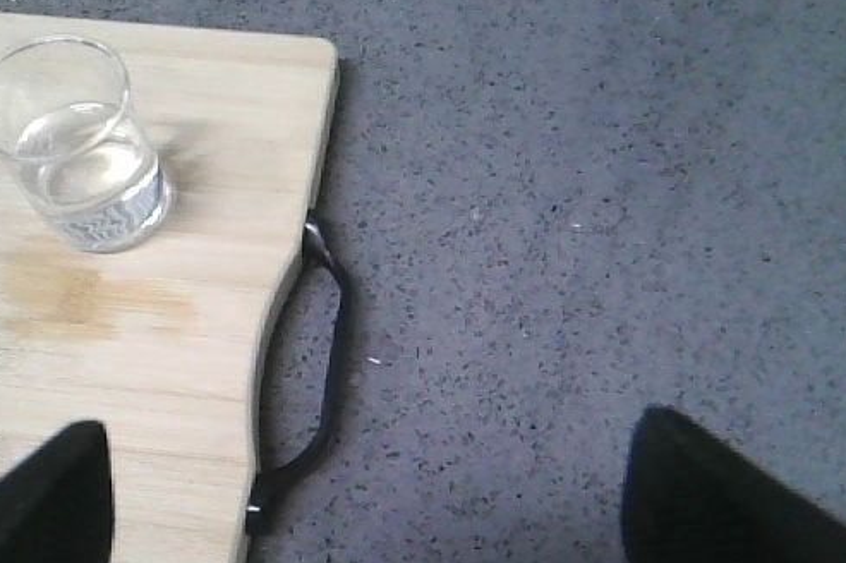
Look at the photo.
**How far past the fingertips, in the pointing direction, is the black handle at (337, 368)?**
~5.9 in

**In the photo, does the black handle at (337, 368) appear to the left of the hand?**
yes

